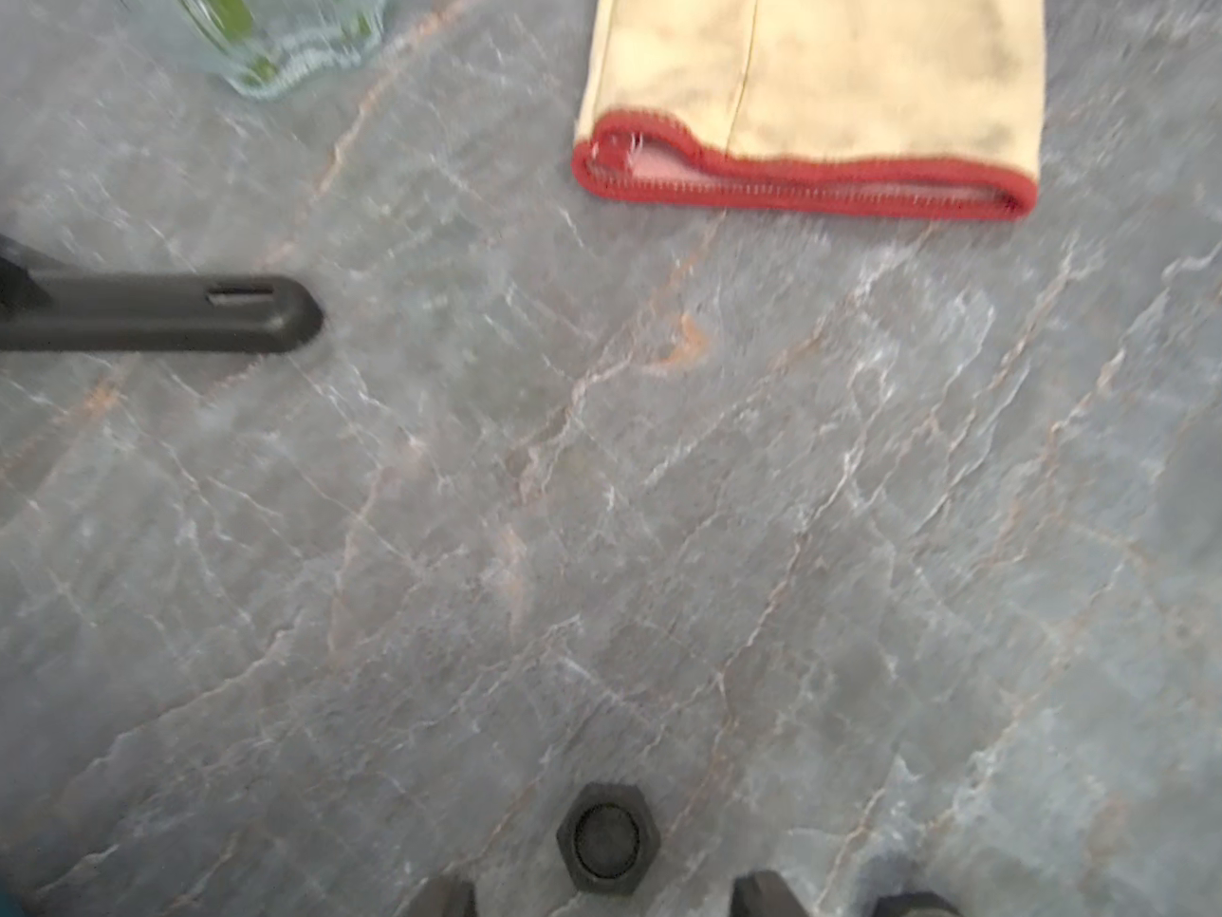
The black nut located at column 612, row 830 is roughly 2.3 centimetres across.
